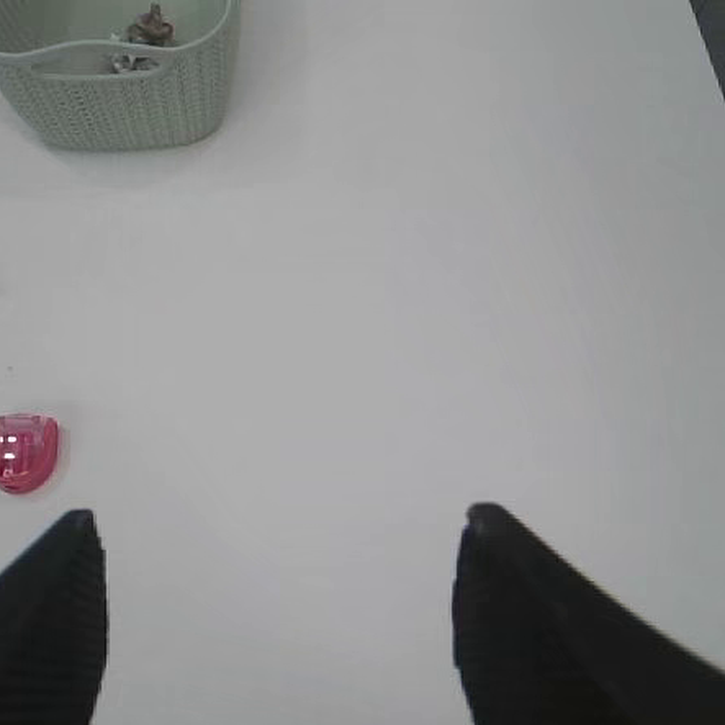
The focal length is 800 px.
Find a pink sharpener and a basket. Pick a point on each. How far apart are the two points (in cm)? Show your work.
Pink sharpener: at (20, 442), depth ≈ 41.4 cm
Basket: at (48, 49), depth ≈ 41.9 cm
Difference across the image ≈ 20.4 cm
Depth difference = 41.9 − 41.4 = 0.5 cm
Straight-line distance = √(difference across the image² + depth difference²) = √(20.4² + 0.5²) = 20.4 cm
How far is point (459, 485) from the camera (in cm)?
41.7
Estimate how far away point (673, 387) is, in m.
0.437
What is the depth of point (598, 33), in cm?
55.0
